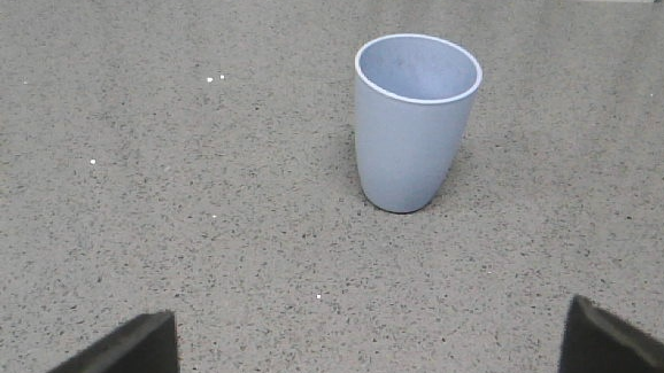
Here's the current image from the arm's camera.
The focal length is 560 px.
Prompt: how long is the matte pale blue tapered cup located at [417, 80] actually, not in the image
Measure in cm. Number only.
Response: 11.7

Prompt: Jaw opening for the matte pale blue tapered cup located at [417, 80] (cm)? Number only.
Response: 6.9

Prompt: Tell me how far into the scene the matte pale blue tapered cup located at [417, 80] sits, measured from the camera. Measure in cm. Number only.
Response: 39.2

